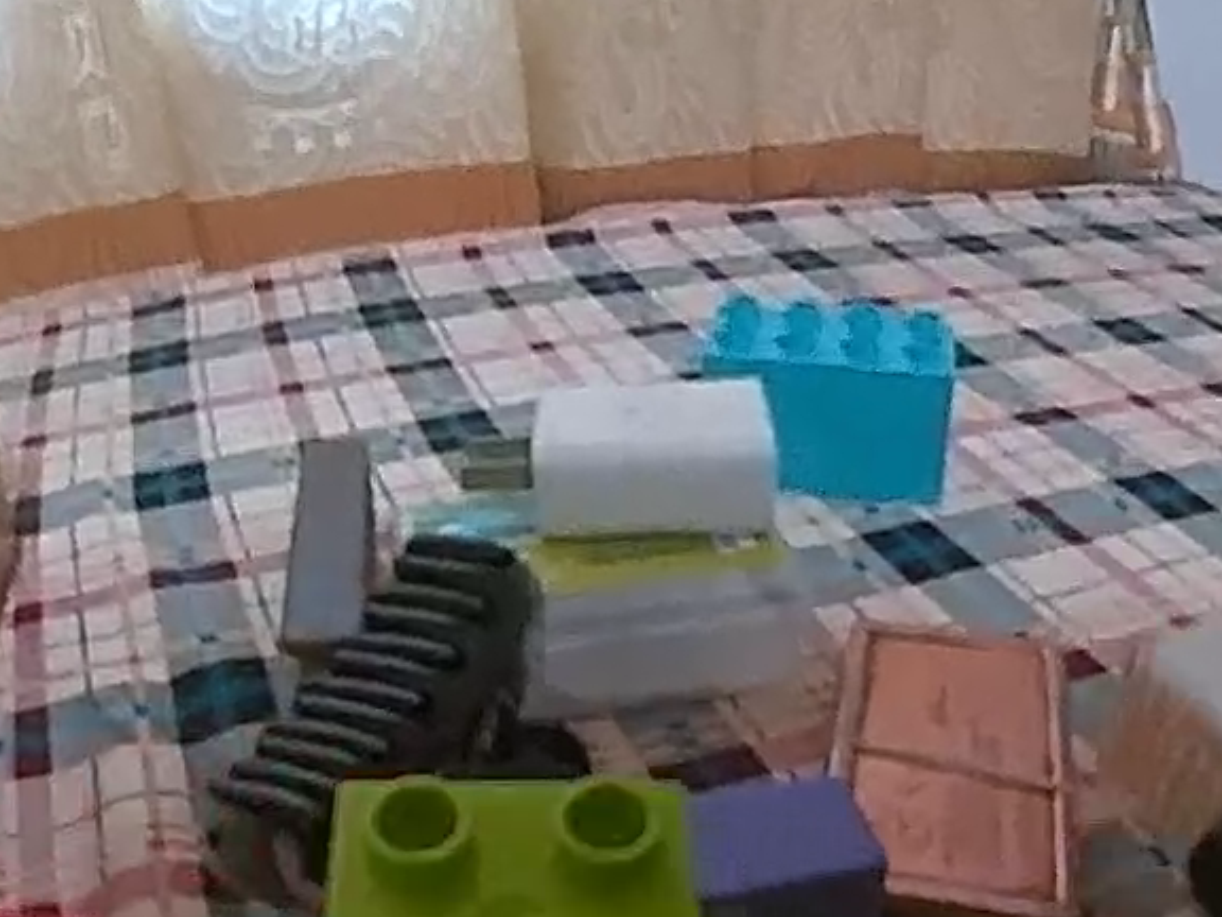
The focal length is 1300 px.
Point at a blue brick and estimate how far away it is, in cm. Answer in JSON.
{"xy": [858, 383], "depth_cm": 30.6}
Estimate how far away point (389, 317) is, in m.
0.459
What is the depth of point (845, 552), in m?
0.301
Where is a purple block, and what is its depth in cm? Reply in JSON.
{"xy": [786, 852], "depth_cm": 16.3}
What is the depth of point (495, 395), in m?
0.393
